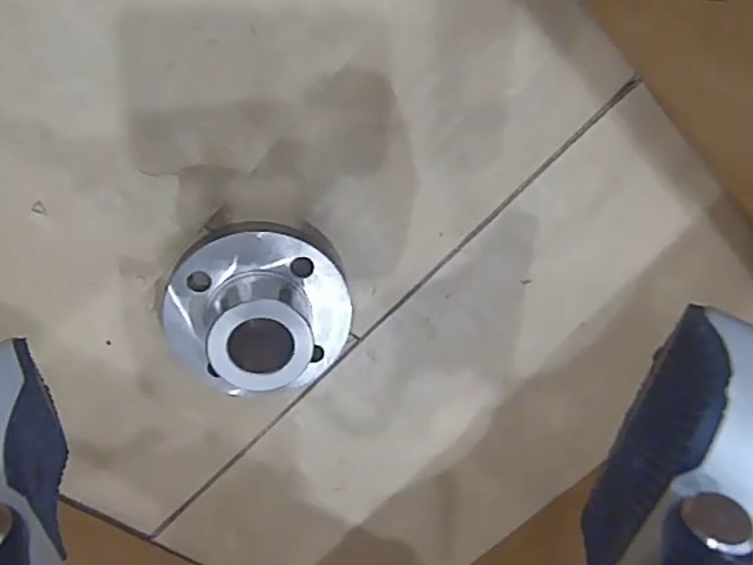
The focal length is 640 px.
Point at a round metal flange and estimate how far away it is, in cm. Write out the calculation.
Pixel: (257, 300)
Endpoints: (161, 309), (351, 309)
Size in pixels = 351 − 161 = 190 px
Real size ≈ 5.3 cm
Distance from the camera = focal length × real size / size in pixels = 640 × 5.3 / 190 = 17.9 cm
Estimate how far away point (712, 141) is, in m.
0.168
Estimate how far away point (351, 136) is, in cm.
17.3
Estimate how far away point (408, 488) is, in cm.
23.6
